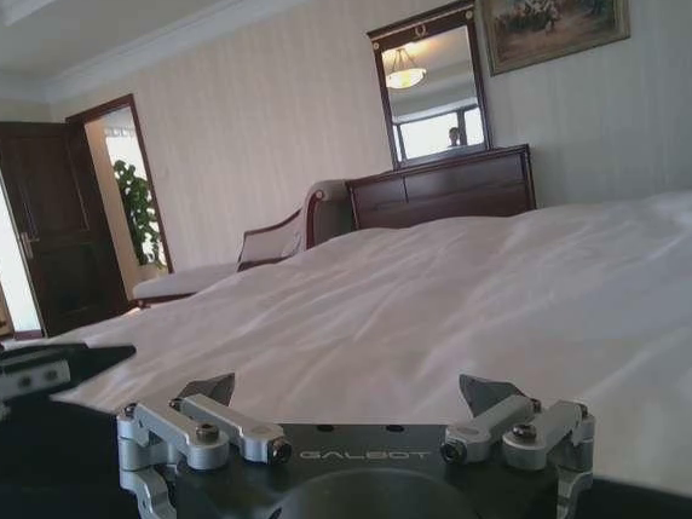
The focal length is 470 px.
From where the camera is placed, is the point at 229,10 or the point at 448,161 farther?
the point at 229,10

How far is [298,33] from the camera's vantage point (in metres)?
3.67

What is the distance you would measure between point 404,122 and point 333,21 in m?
0.94

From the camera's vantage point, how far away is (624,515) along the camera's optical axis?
18.6 centimetres

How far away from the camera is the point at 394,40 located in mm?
3355

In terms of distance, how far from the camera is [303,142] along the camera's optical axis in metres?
3.81

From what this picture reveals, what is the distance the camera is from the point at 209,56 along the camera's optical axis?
13.032ft

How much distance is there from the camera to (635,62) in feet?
9.66

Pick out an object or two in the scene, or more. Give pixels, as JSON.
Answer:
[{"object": "black cloth", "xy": [40, 466]}]

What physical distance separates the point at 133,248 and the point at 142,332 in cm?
489.2

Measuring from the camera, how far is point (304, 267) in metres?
1.06

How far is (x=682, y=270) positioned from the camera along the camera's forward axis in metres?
0.50

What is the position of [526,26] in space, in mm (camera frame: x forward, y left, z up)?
(3104, -1153, 1491)

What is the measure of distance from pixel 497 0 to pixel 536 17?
0.894ft

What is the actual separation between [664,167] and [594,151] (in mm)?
402

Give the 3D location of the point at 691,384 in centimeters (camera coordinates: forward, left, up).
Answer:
(29.0, -20.8, -7.5)

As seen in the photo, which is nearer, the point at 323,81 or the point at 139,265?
the point at 323,81

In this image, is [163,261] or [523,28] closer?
[523,28]
